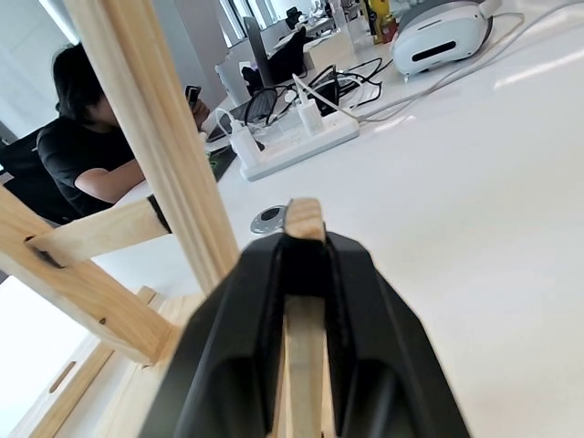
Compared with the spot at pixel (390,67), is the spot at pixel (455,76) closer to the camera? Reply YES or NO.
YES
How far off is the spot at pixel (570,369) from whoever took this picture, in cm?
Roughly 13.4 centimetres from the viewpoint.
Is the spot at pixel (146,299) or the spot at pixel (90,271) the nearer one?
The spot at pixel (90,271) is nearer the lens.
